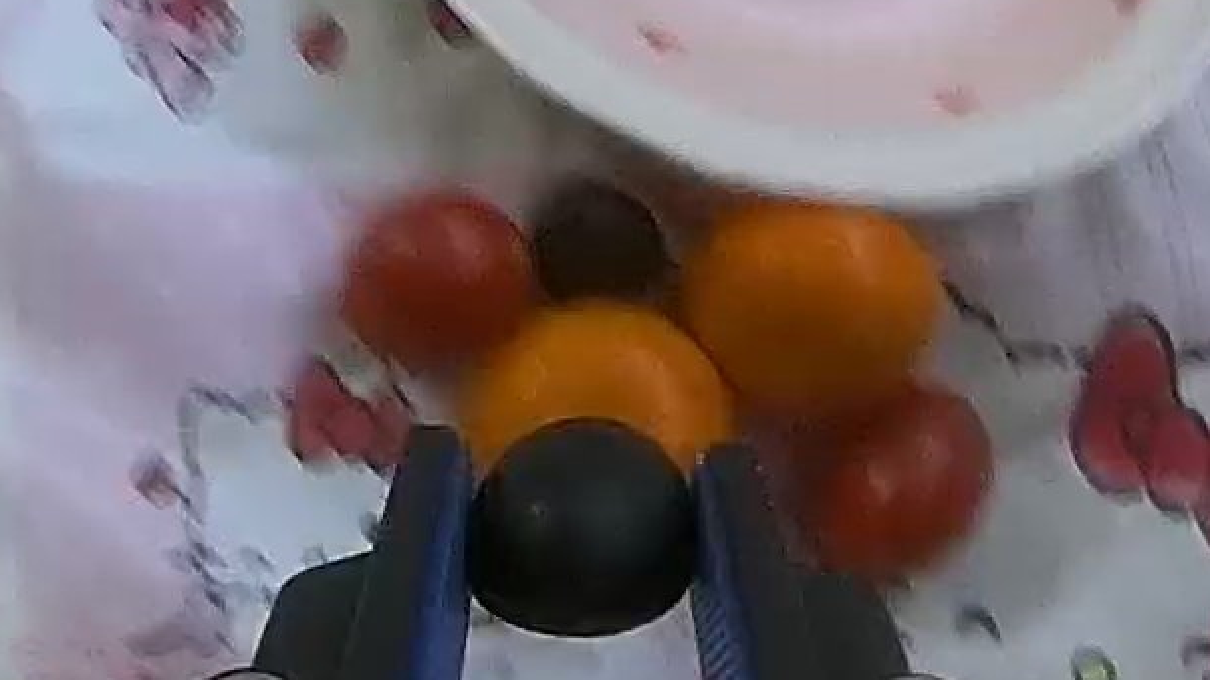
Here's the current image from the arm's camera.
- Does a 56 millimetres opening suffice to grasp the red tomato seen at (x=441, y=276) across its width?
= yes
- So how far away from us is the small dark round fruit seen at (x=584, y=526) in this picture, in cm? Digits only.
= 10.9
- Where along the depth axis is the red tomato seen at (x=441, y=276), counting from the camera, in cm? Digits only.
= 19.9
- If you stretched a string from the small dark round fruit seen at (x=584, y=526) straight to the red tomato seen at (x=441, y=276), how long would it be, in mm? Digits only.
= 94
